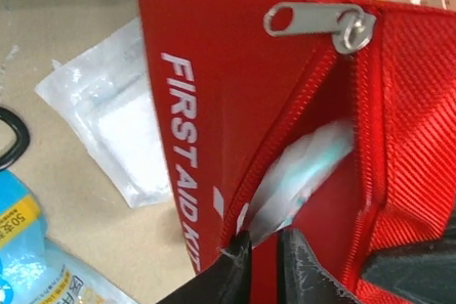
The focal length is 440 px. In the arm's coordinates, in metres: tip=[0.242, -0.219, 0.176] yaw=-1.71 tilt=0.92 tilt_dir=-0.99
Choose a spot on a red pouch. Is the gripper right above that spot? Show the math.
Red pouch: pixel (251, 87)
Spot straight below the gripper: (86, 150)
Error right in the image: about -0.011 m, after correcting for the viewing angle (in raw pixels, the point is right of the landing spot)
Error up in the image: about 0.051 m
Image right, in the arm's axes = (cos(yaw), sin(yaw)) = (cos(-1.71), sin(-1.71)) = (-0.139, -0.990)
Image up, in the arm's axes = (-sin(yaw), cos(yaw)) = (0.990, -0.139)
Move = error right * image right + error up * image up = -0.011 * (-0.139, -0.990) + 0.051 * (0.990, -0.139) = (0.052, 0.004) m
Target = tip + move = (0.242, -0.219) + (0.052, 0.004) = (0.294, -0.215) m
Length of the move = sqrt(0.052^2 + 0.004^2) = 0.052 m
Lined up (within 0.02 m)? 0.052 >= 0.02, so no
